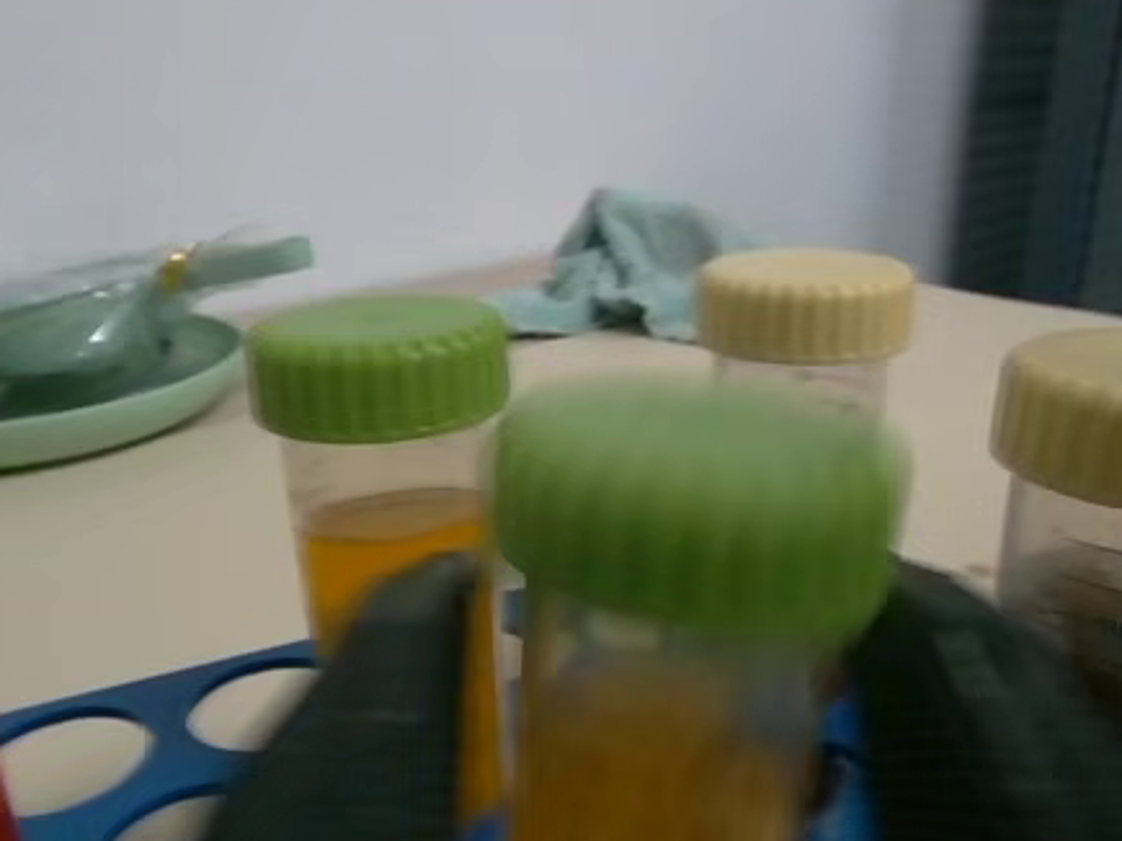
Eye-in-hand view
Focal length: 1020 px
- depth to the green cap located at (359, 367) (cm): 11.9
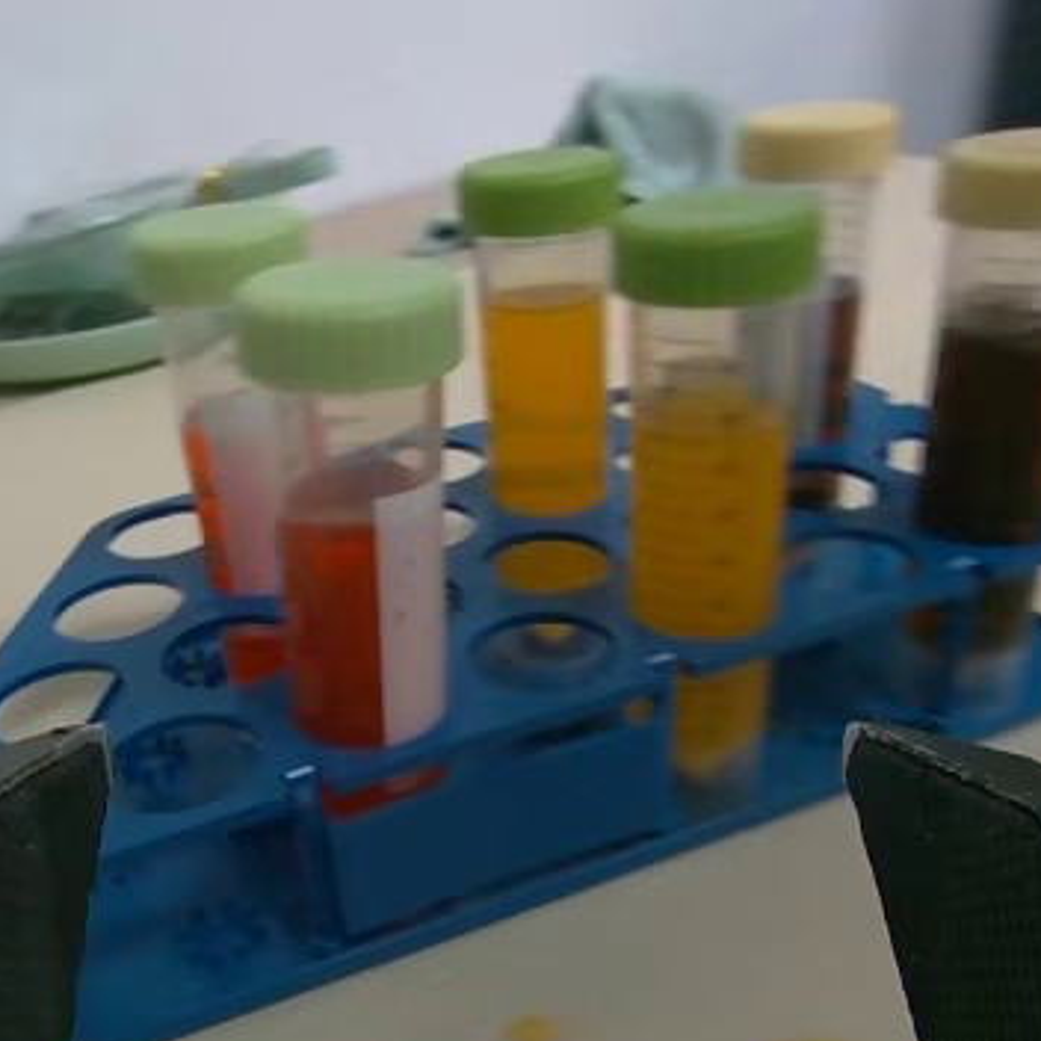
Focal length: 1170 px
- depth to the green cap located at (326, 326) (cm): 16.0
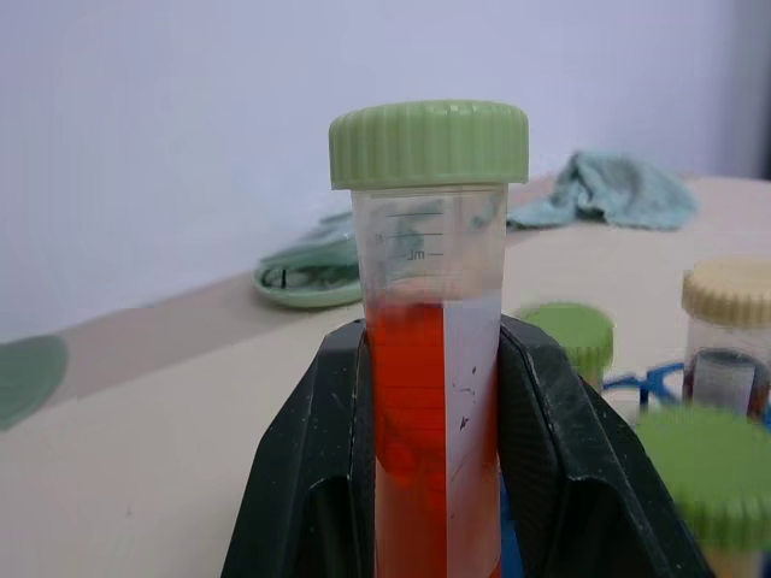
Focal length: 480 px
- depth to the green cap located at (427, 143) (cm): 6.8
